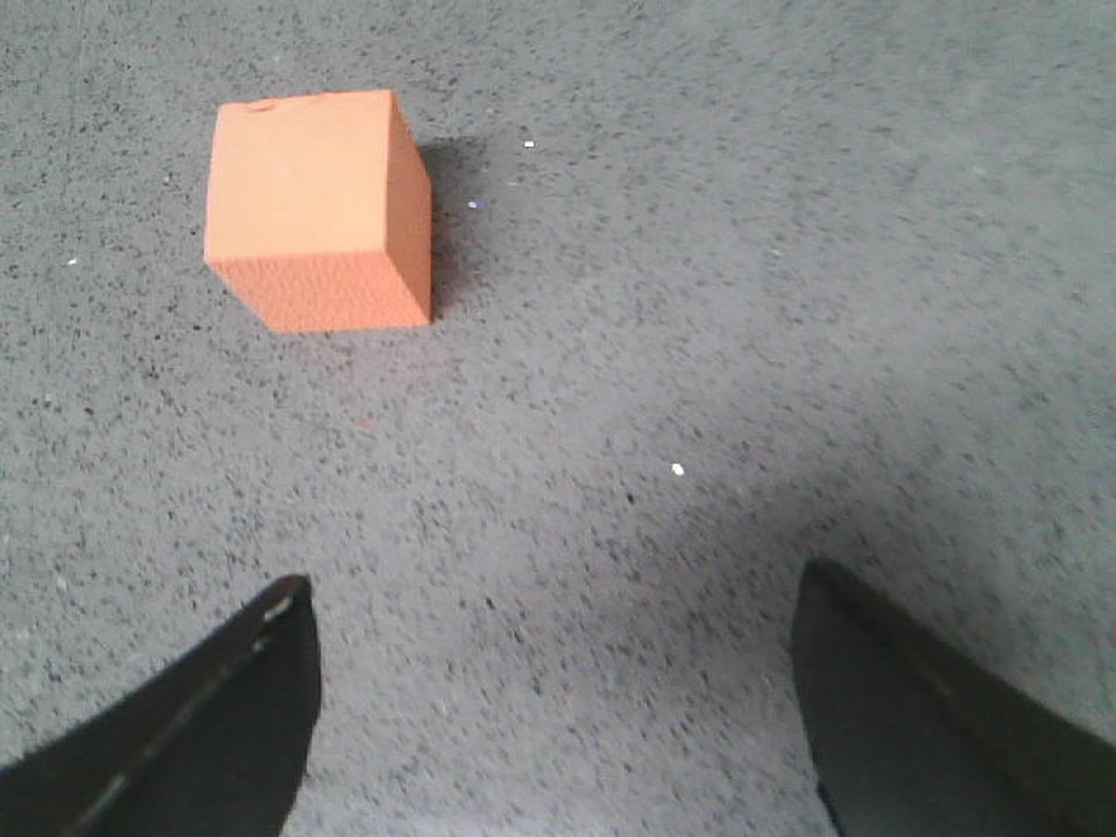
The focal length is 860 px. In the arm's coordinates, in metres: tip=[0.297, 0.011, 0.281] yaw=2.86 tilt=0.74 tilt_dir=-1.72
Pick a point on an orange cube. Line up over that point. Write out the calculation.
Orange cube: at (319, 183)
Spot straight below the gripper: (642, 691)
Gap right in the picture ~ -0.093 m
Gap up in the picture ~ 0.155 m
Picture right, in the arm's axes = (cos(yaw), sin(yaw)) = (cos(2.86), sin(2.86)) = (-0.961, 0.278)
Picture up, in the arm's axes = (-sin(yaw), cos(yaw)) = (-0.278, -0.961)
Move = gap right * picture right + gap up * picture up = -0.093 * (-0.961, 0.278) + 0.155 * (-0.278, -0.961) = (0.046, -0.175) m
New position = tip + move = (0.297, 0.011) + (0.046, -0.175) = (0.343, -0.164) m
Distance to move = sqrt(0.046**2 + (-0.175)**2) = 0.181 m
Already lined up (within 0.02 m)? 0.181 >= 0.02, so no
